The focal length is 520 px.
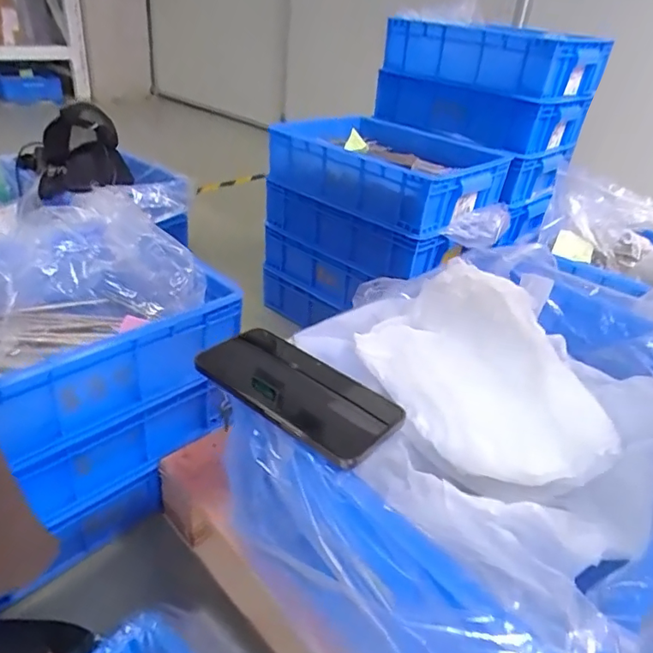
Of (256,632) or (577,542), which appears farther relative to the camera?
(256,632)

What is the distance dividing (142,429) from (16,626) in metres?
0.232

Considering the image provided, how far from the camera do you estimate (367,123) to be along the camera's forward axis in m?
1.258

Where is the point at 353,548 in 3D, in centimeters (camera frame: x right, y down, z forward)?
(1.7, 14.1, 32.9)

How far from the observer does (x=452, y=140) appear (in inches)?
43.07

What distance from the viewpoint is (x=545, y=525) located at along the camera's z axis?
0.335 m

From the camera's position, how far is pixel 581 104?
1007 mm

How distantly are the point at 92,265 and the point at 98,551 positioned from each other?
0.385 meters

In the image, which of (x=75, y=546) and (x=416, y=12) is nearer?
(x=75, y=546)

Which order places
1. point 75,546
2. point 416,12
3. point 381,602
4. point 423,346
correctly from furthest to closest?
point 416,12
point 75,546
point 423,346
point 381,602

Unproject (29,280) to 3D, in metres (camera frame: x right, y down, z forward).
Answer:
(-0.381, -0.059, 0.665)

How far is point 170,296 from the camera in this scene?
25.76 inches

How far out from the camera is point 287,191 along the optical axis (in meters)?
1.069

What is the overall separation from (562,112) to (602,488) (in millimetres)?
808

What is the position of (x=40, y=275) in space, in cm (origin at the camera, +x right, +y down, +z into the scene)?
(-36.6, -6.5, 66.6)

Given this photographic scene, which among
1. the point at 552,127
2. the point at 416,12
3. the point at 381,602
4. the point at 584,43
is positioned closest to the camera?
the point at 381,602

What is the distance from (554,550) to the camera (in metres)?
0.326

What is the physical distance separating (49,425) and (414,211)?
633 mm

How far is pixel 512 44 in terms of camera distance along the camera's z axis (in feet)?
3.102

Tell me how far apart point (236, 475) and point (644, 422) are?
14.68 inches

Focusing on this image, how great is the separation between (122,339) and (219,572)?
1.050ft

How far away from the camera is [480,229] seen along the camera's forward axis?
0.961 m

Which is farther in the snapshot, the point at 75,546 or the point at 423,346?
the point at 75,546
